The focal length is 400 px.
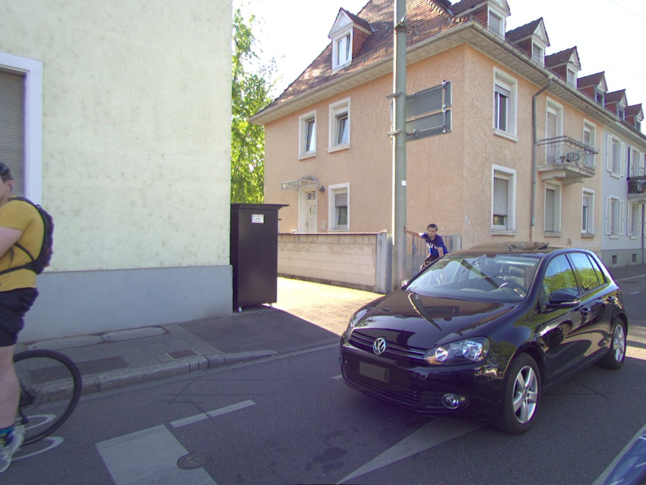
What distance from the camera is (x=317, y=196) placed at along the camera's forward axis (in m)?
17.5

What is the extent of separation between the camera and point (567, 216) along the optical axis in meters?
17.1

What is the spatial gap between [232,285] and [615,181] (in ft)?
73.6

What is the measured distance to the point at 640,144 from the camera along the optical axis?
2407 centimetres

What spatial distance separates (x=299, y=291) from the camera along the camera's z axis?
32.6 feet

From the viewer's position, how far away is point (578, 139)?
1487 centimetres

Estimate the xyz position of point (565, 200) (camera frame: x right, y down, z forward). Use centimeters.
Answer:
(1029, -172, 1684)

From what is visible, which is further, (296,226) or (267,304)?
(296,226)

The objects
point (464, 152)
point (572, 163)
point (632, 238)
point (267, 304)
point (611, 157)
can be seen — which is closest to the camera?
point (267, 304)

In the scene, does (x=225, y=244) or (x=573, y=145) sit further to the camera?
(x=573, y=145)

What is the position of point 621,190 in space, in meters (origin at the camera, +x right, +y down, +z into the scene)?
(16.53, -2.75, 21.87)

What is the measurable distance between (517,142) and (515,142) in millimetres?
165

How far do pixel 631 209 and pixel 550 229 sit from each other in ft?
38.3

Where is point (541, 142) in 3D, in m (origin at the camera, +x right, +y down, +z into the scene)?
(8.37, -3.71, 15.19)

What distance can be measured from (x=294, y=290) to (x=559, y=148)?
44.7 ft

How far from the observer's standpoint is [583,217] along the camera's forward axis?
18.2m

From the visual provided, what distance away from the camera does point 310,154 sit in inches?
703

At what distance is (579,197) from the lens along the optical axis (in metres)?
17.9

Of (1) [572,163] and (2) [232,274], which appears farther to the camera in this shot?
(1) [572,163]

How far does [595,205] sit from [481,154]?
10.8 metres

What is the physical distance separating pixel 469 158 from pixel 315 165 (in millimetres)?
7322

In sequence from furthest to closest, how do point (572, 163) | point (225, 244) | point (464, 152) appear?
point (572, 163) → point (464, 152) → point (225, 244)

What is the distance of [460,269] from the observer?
514 cm
